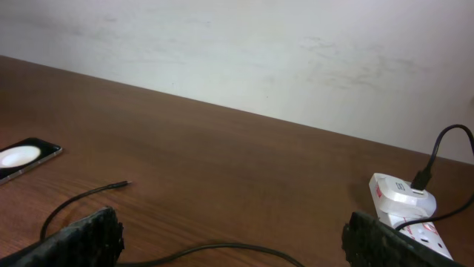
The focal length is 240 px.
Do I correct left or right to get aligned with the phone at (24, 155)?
Left, no doubt.

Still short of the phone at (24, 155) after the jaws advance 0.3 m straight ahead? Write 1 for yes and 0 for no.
0

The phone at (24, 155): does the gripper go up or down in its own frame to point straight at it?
Move down.

